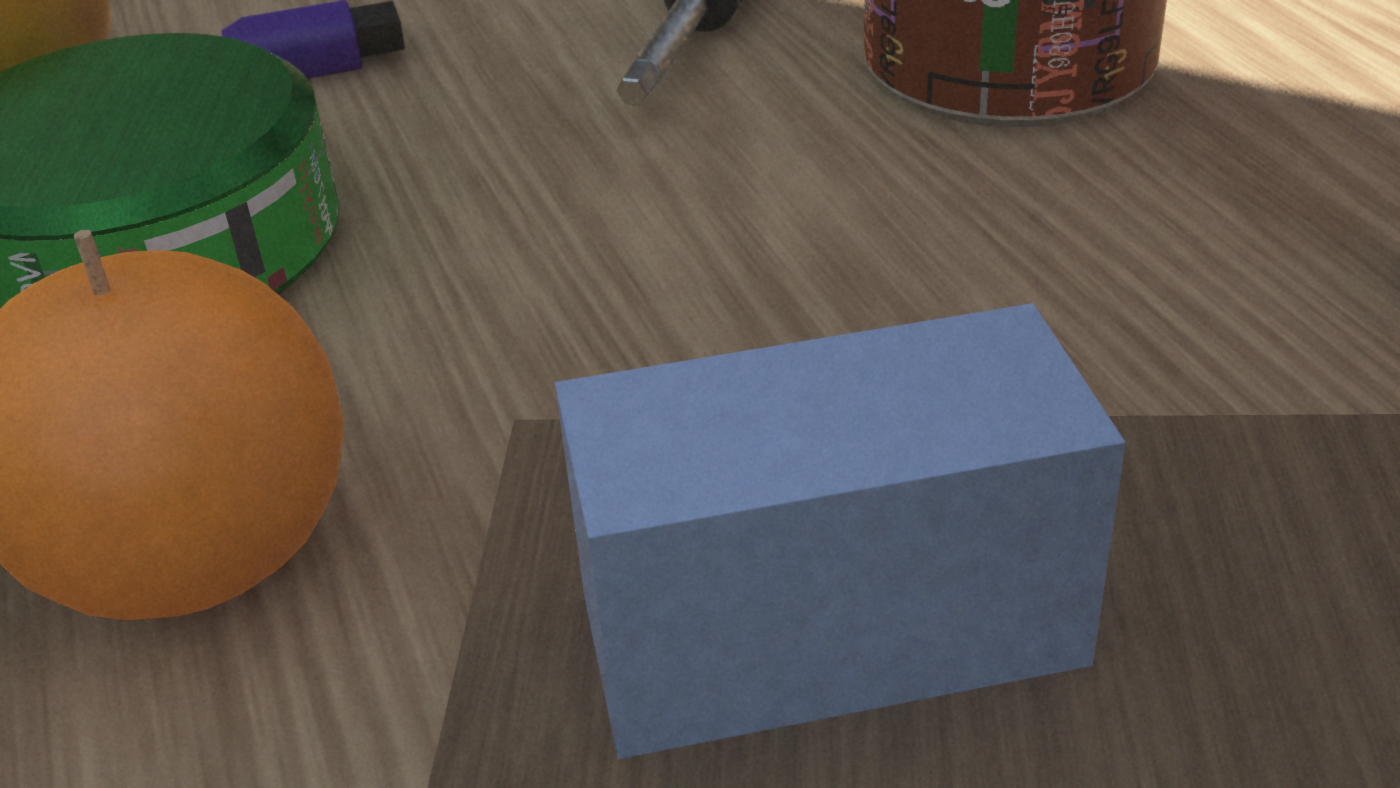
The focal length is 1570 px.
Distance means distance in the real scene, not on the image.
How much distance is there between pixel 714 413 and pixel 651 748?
51 millimetres

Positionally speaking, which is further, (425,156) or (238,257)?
(425,156)

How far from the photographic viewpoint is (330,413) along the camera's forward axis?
25.2 centimetres

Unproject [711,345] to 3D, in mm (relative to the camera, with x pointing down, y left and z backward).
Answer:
(-10, -2, -314)

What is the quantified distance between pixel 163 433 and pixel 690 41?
0.766 feet

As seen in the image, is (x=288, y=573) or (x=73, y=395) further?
(x=288, y=573)

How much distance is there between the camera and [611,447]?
0.219m

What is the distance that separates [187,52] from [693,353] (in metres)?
0.140

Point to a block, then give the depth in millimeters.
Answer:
[838,524], 213 millimeters

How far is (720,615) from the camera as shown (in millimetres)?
219

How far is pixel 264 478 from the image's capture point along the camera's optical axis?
237 millimetres

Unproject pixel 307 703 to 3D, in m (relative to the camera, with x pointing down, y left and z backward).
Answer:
(0.048, 0.061, -0.245)

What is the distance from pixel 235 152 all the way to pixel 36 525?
0.109 metres

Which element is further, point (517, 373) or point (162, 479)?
point (517, 373)

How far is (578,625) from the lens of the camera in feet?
0.835

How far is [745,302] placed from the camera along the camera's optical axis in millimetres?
326

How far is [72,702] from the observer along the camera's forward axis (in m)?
0.248

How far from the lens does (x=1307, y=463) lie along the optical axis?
0.276 meters
